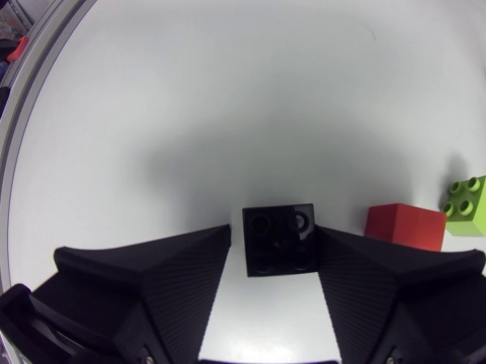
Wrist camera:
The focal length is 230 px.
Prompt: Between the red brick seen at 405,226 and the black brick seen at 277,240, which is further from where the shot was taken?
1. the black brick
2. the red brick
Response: 1

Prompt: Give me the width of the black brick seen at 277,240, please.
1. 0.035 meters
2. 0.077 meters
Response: 1

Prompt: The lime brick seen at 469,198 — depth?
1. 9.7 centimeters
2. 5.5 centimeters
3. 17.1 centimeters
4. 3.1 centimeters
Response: 1

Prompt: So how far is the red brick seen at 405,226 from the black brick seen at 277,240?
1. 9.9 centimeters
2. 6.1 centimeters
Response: 2

